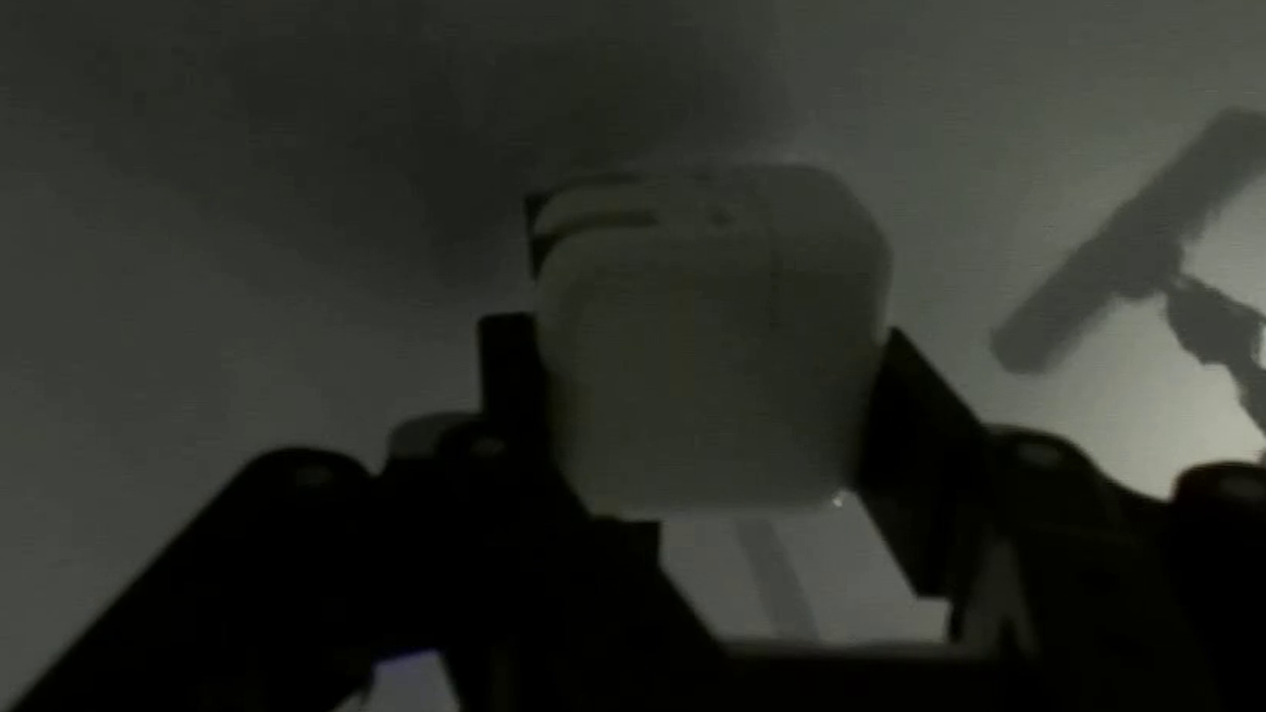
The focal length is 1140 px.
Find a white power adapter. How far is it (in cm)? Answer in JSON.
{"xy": [713, 273], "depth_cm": 13.8}
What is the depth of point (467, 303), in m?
0.178
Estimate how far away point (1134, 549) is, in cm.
10.1
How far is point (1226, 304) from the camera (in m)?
0.212
